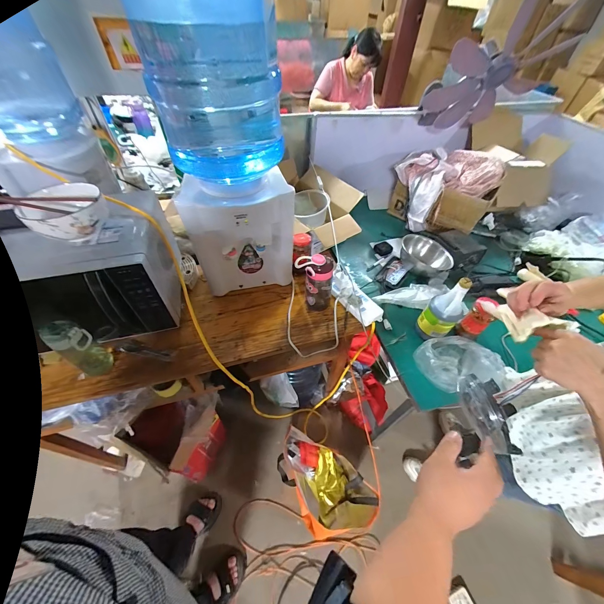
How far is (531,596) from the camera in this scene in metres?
0.947

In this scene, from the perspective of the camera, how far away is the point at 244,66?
0.594 meters

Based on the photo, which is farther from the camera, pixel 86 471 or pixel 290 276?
pixel 86 471

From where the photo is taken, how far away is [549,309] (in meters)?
0.411

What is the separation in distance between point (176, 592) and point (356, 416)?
88.7 cm

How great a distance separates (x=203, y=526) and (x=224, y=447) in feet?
1.073

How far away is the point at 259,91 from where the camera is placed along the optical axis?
477 millimetres

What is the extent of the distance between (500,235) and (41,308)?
1.594 m

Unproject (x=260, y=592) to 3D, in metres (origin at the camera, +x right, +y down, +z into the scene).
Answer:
(-0.148, 1.042, 0.941)

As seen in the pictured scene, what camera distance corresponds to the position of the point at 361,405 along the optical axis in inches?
49.08

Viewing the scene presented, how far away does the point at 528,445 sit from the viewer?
570mm

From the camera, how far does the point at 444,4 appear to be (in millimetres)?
1813

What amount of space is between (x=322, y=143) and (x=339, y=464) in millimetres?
1343

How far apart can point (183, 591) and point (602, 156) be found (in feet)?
6.269

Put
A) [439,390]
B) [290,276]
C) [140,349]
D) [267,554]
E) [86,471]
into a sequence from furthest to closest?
[86,471] → [267,554] → [290,276] → [140,349] → [439,390]

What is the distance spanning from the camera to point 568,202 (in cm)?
113.4

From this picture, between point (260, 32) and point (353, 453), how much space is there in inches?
57.10

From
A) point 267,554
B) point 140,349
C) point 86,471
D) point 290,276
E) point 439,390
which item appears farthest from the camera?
point 86,471

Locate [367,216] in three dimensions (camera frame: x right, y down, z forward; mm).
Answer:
(303, -395, 1215)

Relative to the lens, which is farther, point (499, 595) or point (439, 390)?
point (499, 595)

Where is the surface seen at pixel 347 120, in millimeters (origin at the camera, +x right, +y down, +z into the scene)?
(172, -685, 989)

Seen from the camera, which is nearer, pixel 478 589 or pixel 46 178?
pixel 46 178

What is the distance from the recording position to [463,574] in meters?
0.969
